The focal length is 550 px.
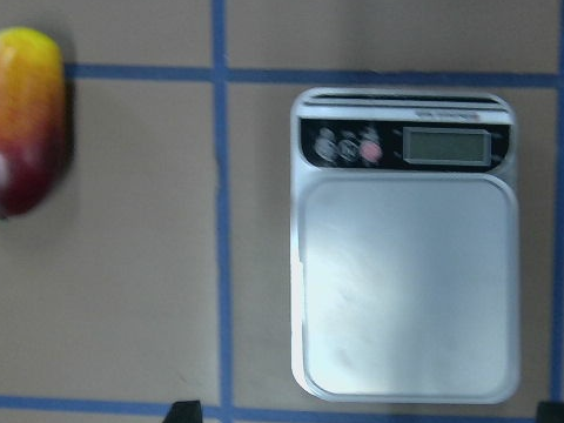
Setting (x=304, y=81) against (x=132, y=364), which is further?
(x=132, y=364)

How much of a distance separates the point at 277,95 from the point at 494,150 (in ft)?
0.504

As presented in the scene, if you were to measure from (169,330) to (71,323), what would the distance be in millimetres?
74

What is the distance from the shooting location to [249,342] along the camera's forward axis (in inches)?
16.10

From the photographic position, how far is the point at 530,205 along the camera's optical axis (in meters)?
0.383

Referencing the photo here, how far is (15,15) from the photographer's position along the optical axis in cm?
40.3

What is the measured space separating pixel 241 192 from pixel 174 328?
114 mm

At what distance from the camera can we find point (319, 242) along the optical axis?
0.373 m

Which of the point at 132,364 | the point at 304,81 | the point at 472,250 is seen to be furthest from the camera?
the point at 132,364

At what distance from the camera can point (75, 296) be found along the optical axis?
418 mm

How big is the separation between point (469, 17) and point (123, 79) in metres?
0.245

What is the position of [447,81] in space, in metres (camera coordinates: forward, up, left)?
(0.382, 0.091, -0.116)

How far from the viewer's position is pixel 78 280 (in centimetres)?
41.6

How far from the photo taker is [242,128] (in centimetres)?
39.7

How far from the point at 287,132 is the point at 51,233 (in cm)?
18.9

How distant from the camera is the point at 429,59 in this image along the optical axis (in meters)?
0.382

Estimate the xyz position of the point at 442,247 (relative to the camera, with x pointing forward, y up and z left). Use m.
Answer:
(0.364, -0.024, -0.108)

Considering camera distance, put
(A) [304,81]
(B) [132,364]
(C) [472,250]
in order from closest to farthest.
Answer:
(C) [472,250]
(A) [304,81]
(B) [132,364]

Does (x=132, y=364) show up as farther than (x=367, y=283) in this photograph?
Yes

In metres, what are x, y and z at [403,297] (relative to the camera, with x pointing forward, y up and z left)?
(0.368, -0.059, -0.083)

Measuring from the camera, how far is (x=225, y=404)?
1.360 feet

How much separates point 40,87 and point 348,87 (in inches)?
8.03
